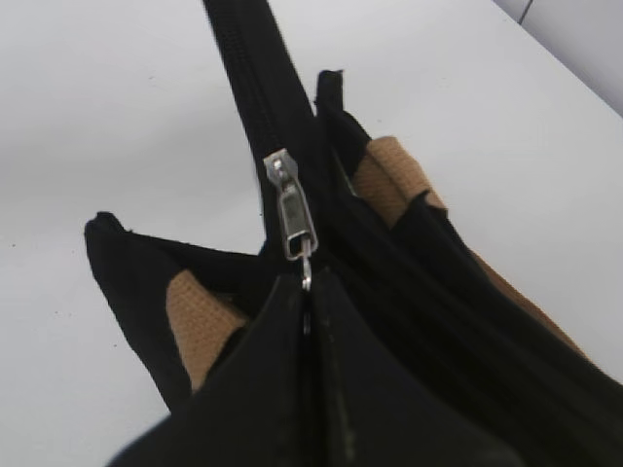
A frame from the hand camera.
In the actual world, the point at column 602, row 18 is how far from the point at column 482, row 211 in meters?
Answer: Roughly 0.241 m.
From this vantage point, how far off is the point at column 386, row 368 in meters?
Answer: Roughly 0.078 m.
Is the separation between the point at column 474, row 48 and the camera under 0.2 m? Write 1 for yes and 0 for no.
Answer: 0
Quick one: depth of the point at column 348, row 143 in meters?
Answer: Roughly 0.179 m.
